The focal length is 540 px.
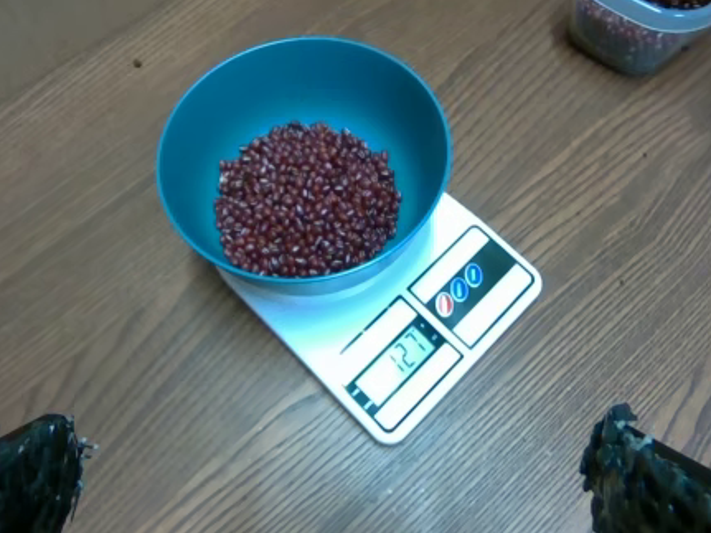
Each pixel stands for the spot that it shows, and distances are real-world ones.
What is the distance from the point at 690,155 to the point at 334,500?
1.179 feet

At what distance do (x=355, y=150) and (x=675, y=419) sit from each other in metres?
0.26

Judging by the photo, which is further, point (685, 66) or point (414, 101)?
point (685, 66)

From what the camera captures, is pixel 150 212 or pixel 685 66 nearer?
pixel 150 212

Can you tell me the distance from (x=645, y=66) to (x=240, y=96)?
31.8cm

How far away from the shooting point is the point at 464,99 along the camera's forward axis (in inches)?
17.27

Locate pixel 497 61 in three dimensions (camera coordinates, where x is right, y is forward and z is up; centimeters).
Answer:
(12.0, 45.4, 17.4)

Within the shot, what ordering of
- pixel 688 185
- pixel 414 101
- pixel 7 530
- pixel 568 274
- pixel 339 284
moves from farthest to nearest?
pixel 688 185, pixel 568 274, pixel 414 101, pixel 339 284, pixel 7 530

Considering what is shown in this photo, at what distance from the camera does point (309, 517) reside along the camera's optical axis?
12.37 inches

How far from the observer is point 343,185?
0.34 meters

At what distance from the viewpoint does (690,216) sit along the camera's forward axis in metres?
0.39

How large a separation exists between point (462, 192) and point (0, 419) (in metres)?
0.35

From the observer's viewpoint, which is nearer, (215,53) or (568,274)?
(568,274)

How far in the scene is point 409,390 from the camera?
327 millimetres

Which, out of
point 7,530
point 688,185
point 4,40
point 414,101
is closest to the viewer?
point 7,530

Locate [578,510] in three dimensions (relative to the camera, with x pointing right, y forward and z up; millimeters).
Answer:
(128, 312, -140)

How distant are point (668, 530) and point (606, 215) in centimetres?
35.0

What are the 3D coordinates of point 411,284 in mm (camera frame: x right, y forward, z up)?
(36, 350, -12)

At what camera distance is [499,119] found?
16.90 inches

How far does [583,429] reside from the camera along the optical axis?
1.084 feet

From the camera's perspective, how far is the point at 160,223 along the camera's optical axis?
401mm

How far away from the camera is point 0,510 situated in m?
0.07

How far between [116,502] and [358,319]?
0.604ft
